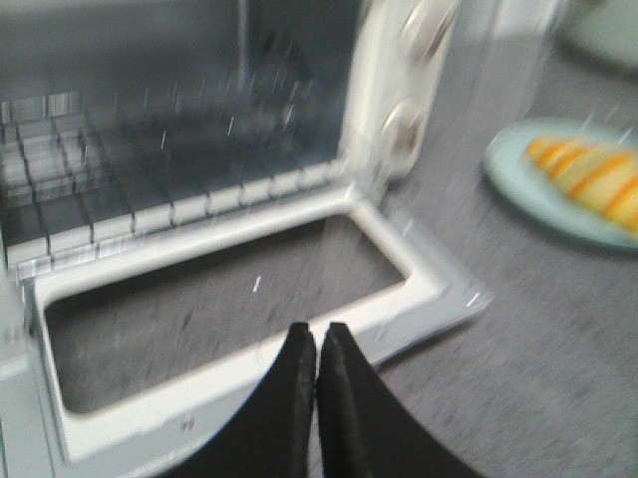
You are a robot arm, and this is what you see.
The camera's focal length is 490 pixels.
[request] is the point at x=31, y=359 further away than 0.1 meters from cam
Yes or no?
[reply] Yes.
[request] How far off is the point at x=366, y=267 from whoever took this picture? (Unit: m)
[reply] 0.39
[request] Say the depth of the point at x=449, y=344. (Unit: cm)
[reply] 34
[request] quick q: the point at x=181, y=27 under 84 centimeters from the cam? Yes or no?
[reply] Yes.
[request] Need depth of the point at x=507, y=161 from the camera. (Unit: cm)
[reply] 53
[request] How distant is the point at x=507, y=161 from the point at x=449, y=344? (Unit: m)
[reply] 0.26
